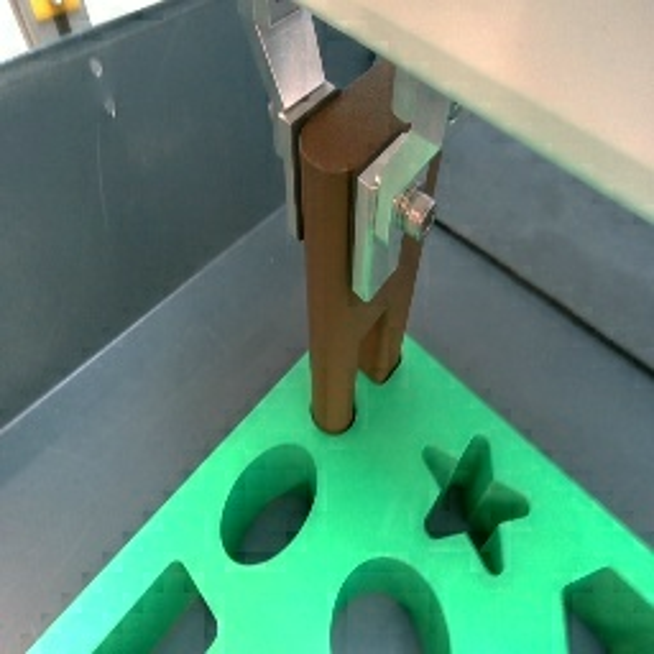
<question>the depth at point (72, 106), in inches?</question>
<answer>Approximately 10.1 inches.</answer>
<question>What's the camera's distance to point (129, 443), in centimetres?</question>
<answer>Maybe 27.2 centimetres.</answer>
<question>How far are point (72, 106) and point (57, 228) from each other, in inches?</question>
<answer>Best guess: 2.4 inches.</answer>
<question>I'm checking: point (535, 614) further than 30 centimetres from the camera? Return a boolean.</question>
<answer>false</answer>
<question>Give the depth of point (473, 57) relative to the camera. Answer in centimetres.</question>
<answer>The camera is 7.0 centimetres from point (473, 57).</answer>
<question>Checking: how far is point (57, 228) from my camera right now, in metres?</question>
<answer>I'd say 0.269 metres.</answer>
